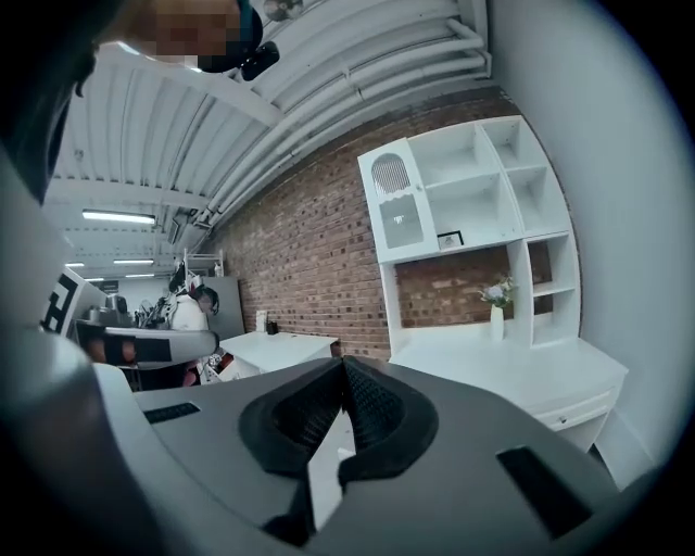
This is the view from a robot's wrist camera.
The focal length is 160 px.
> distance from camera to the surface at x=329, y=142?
135 cm.
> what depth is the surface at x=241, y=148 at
147 cm.
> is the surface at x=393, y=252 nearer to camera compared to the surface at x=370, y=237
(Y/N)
Y.
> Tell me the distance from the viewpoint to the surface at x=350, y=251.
125 cm.
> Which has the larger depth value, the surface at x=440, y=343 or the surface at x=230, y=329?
The surface at x=230, y=329.
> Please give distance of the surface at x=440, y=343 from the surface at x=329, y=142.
189 cm.
